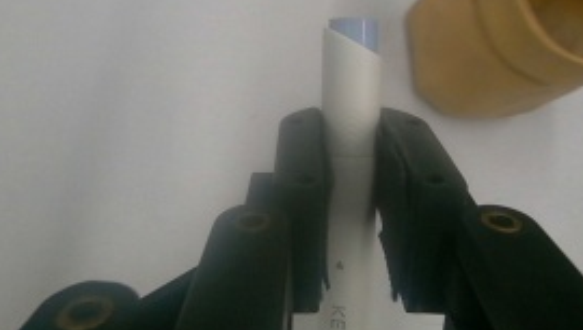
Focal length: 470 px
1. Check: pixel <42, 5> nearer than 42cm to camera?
yep
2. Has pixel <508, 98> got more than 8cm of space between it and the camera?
yep
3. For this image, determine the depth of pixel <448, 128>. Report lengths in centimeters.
23.1cm
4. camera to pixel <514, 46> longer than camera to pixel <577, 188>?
nope
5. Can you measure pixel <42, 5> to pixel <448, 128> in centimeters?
18.5cm
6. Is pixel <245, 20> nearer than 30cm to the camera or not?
yep
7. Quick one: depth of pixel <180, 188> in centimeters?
18.3cm
